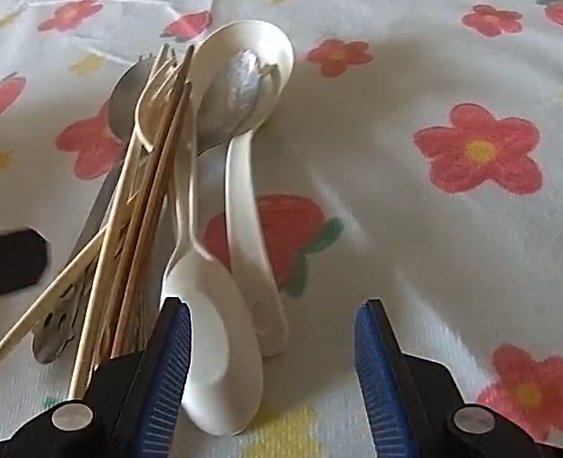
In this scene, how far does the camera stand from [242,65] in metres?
0.25

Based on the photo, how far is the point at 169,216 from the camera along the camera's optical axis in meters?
0.22

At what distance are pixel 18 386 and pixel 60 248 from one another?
66mm

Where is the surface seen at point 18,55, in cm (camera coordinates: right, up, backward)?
(-19.8, 12.7, -35.8)

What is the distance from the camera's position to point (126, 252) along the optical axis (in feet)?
0.63

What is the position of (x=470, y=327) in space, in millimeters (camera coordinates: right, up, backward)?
(62, -33, -168)

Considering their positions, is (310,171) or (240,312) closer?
(240,312)

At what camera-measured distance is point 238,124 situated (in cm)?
22.6

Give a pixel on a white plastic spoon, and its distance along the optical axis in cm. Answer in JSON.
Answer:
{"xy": [211, 338], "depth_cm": 16.2}

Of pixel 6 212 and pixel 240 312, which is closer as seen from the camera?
pixel 240 312

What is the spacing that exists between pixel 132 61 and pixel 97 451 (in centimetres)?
28.6

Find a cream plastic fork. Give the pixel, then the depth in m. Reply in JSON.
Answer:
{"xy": [157, 88], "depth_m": 0.237}

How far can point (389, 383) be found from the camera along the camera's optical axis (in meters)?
0.09

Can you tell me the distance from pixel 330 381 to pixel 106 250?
0.09 m

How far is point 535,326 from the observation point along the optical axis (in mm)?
163

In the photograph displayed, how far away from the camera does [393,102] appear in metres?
0.24

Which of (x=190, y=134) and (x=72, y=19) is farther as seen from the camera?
(x=72, y=19)

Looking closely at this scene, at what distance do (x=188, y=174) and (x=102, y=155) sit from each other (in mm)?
73

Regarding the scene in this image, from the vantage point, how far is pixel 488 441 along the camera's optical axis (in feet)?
0.24

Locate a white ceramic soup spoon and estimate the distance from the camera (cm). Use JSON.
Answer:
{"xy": [246, 152], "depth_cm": 20.8}
